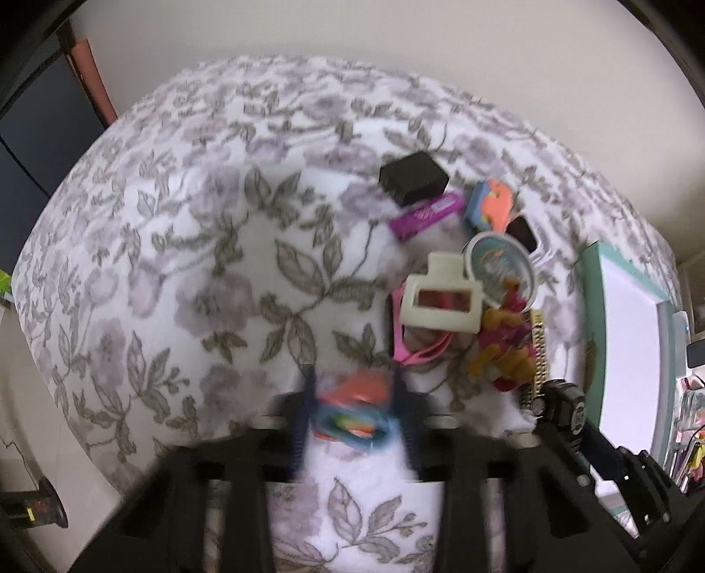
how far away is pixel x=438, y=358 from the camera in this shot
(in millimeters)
189
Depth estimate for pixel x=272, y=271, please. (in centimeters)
20.7
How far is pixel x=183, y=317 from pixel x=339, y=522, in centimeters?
20.0
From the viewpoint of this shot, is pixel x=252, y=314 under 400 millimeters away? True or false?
true
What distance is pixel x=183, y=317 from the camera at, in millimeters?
192
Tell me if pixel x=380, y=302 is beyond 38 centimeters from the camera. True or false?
false
